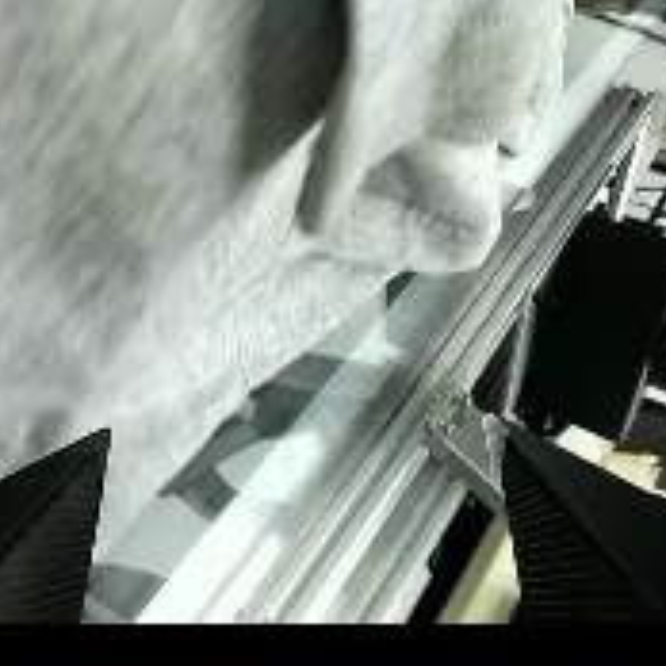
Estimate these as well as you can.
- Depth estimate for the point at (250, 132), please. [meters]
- 0.231 m
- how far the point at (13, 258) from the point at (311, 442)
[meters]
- 0.200 m
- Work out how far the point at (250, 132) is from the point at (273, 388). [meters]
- 0.132 m
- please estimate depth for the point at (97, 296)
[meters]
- 0.207 m
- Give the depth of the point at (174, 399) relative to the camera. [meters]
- 0.257 m
